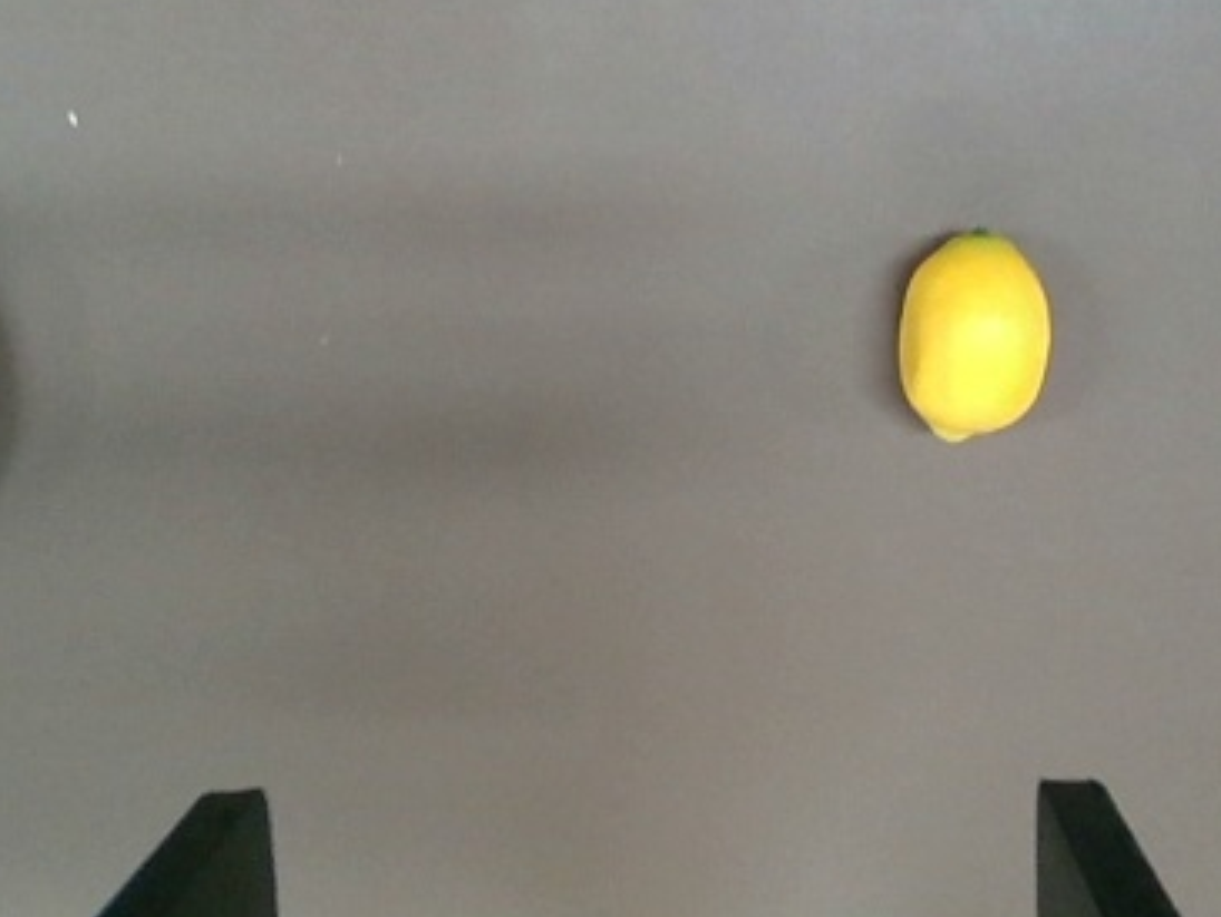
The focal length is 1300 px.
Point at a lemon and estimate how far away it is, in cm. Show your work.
Pixel: (975, 339)
Opposite edges: (975, 232), (975, 433)
Span in pixels = 433 - 232 = 201 px
True span ≈ 8.5 cm
Distance from the camera = focal length · true span / span in pixels = 1300 · 8.5 / 201 = 55.0 cm
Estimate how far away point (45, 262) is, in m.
0.578
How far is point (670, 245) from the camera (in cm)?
57.9
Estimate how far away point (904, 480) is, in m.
0.606
